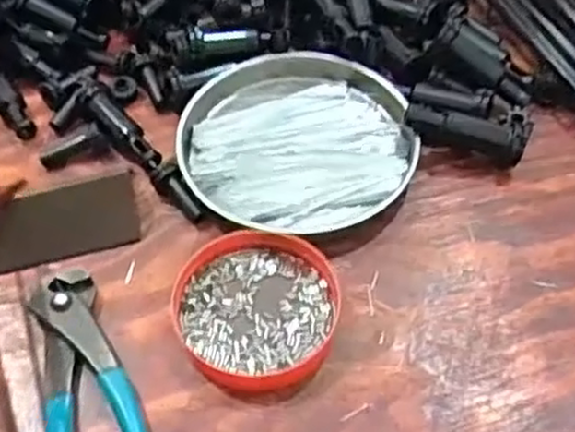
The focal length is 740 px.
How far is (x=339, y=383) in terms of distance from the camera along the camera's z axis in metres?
0.348

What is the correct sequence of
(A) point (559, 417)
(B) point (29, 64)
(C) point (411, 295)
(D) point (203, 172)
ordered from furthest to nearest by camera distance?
(B) point (29, 64) > (D) point (203, 172) > (C) point (411, 295) > (A) point (559, 417)

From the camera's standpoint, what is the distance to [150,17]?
0.478 metres

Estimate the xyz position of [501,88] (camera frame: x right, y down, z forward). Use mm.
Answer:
(127, -76, 444)

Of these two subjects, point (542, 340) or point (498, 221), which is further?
point (498, 221)

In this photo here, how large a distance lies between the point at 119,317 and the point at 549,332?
0.214m

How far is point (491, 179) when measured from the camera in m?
0.428

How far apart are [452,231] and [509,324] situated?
60 millimetres

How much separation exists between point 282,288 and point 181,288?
51mm

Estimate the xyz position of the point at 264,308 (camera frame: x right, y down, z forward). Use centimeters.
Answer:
(-1.2, 4.6, 36.8)

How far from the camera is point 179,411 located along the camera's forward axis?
1.116ft

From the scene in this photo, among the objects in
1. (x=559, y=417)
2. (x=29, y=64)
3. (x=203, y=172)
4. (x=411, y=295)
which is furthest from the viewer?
(x=29, y=64)

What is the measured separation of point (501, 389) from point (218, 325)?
0.448 feet

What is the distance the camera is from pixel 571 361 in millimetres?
359

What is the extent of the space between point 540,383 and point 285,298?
127mm

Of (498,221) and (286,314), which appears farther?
(498,221)

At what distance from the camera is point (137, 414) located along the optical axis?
0.334 meters

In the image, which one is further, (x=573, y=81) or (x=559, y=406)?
(x=573, y=81)

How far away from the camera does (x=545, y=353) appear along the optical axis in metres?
0.362

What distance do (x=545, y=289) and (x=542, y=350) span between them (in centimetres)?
3.5

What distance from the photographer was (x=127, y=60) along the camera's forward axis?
471 mm

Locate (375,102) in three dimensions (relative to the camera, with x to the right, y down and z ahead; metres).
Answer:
(0.054, -0.070, 0.458)

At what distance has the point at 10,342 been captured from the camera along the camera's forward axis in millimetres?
365
